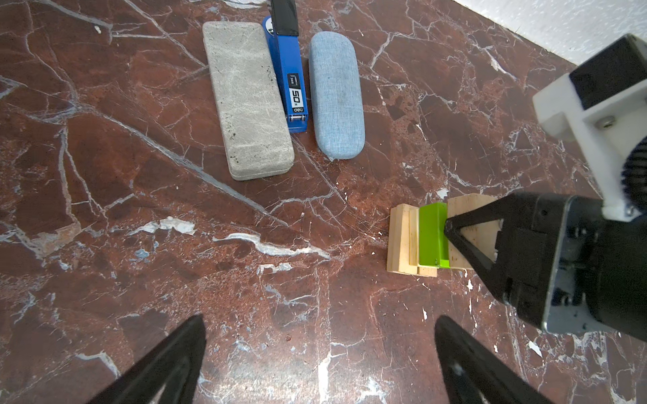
The longest visible dimension of the light-blue fabric case at pixel [335, 91] is 157 mm.
The light-blue fabric case at pixel [335, 91] sits 267 mm from the camera.
Measured from the camera, the blue stapler at pixel [279, 24] is 246 mm away.
The 3D distance between the blue stapler at pixel [279, 24] and the light-blue fabric case at pixel [335, 91] comes to 88 mm.
A gripper closing on the light-blue fabric case at pixel [335, 91] needs an opening of about 61 mm.
